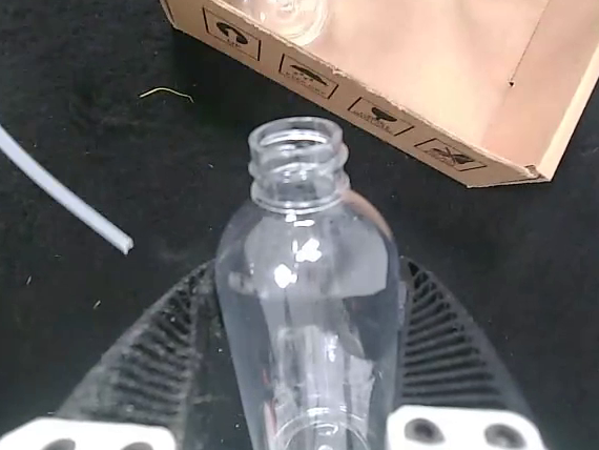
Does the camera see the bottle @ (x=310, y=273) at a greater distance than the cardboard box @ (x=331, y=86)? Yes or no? no
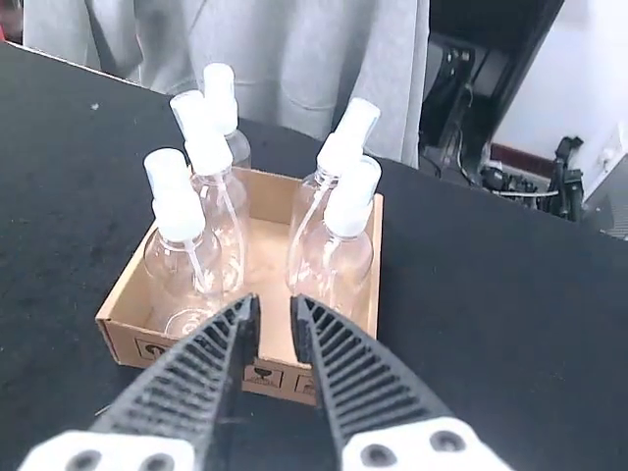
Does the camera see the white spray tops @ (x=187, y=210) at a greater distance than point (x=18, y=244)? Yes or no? no
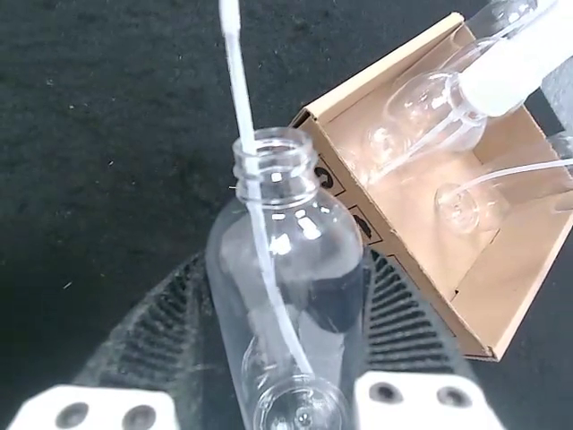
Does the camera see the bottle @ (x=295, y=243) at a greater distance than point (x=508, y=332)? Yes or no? no
